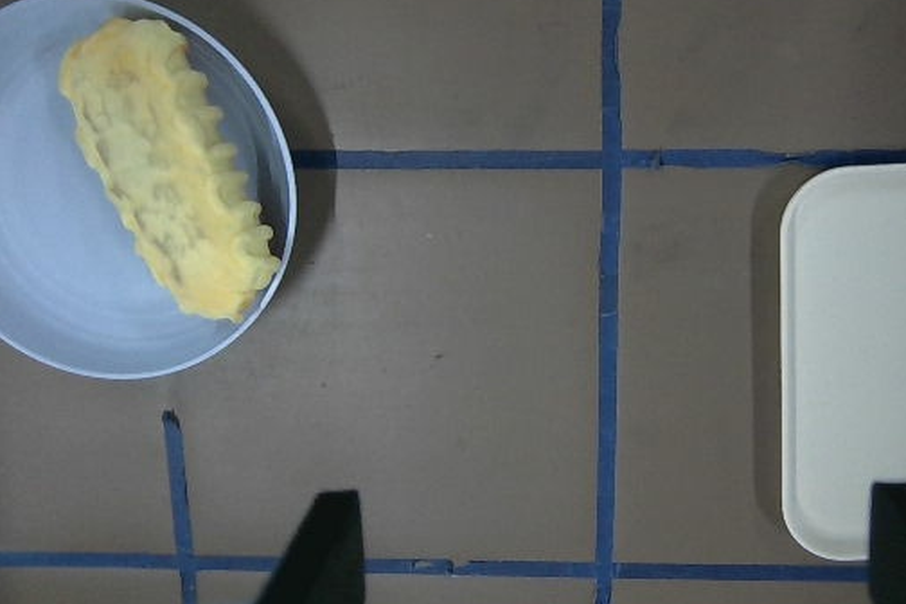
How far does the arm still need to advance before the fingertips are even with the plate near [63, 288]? 0.300 meters.
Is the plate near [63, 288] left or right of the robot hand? Left.
